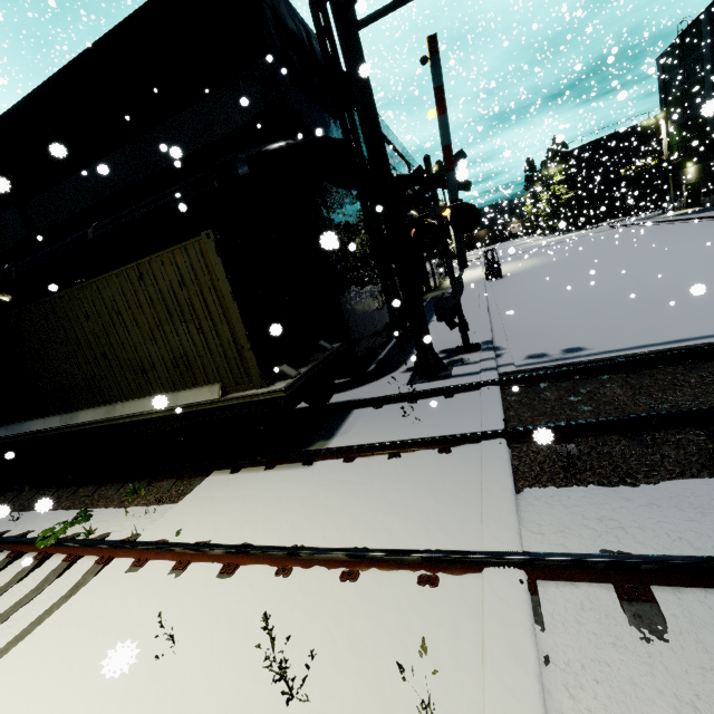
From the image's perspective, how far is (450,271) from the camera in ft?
31.2

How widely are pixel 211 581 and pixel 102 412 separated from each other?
5.19 metres

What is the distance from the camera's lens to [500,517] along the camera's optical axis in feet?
12.4

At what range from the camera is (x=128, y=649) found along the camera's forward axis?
205cm

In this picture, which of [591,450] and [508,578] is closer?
[508,578]

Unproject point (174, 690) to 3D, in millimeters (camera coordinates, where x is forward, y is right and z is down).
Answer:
(2986, -1526, 2786)

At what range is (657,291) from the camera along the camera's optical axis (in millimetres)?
11445

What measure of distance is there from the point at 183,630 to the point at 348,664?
6.05 feet

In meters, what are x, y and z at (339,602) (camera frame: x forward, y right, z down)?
(3.34, -0.16, 2.30)

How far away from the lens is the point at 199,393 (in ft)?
21.3

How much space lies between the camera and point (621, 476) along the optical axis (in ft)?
13.5

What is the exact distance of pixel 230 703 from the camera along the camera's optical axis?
2.76m

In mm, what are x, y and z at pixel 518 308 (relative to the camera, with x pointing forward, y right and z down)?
(14742, 6657, -2004)

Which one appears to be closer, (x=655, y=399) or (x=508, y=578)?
(x=508, y=578)

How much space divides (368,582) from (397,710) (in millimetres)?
1086

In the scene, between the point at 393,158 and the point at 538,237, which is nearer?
the point at 393,158

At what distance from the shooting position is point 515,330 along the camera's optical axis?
38.2 feet

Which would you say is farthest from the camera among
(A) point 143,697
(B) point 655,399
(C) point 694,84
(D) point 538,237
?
(D) point 538,237

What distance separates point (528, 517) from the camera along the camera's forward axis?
3812 millimetres

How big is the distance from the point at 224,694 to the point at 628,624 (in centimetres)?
312

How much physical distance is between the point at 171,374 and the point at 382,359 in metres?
6.63

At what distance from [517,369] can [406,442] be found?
13.1 ft

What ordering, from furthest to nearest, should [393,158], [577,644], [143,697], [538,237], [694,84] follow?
[538,237]
[694,84]
[393,158]
[143,697]
[577,644]
